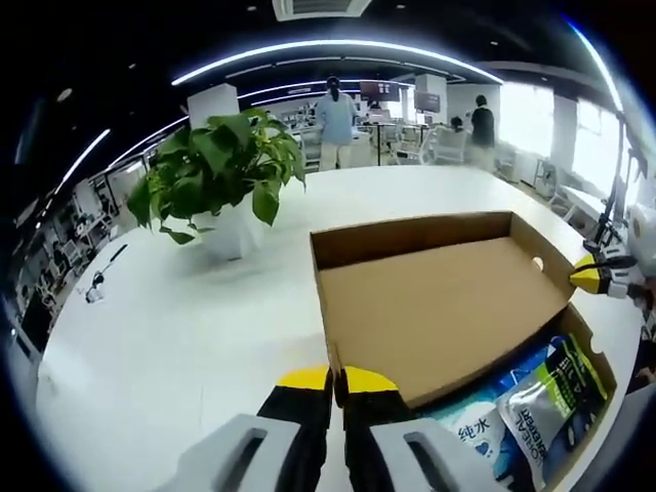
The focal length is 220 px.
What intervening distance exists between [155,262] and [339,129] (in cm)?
242.0

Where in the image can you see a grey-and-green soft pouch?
(548, 395)

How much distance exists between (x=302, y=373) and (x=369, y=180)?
0.757m

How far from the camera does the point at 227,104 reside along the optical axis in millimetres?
3505

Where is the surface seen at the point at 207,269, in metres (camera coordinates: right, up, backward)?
(-0.284, -0.004, -0.408)

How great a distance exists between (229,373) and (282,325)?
0.340 ft

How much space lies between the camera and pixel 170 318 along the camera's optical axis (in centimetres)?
30.4

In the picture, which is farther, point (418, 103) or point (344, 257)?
point (418, 103)

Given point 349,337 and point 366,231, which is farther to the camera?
point 366,231

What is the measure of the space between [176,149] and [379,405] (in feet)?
1.372

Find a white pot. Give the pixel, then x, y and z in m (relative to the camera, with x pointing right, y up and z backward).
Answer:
(232, 234), at (-0.206, 0.064, -0.380)

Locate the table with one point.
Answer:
(154, 338)

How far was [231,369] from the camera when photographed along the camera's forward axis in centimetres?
23.6

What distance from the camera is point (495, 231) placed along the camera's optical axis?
9.30 inches

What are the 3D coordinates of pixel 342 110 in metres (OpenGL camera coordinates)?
(0.053, 1.806, -2.004)

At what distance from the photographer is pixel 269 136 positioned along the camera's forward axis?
355 mm

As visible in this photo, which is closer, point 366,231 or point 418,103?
point 366,231

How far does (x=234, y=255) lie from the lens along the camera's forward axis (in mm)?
419

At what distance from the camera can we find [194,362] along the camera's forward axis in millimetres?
240

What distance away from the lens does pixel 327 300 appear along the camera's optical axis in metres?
0.191
